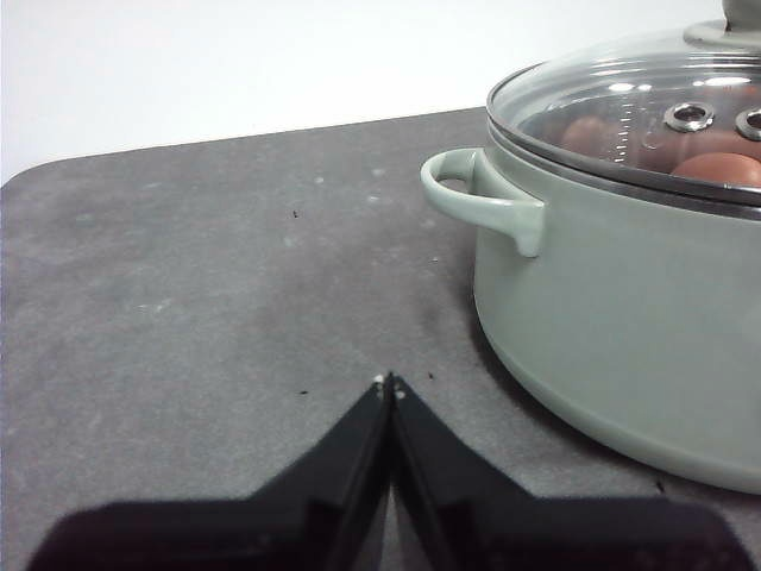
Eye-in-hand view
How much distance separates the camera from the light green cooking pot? It's about 0.203 metres away.
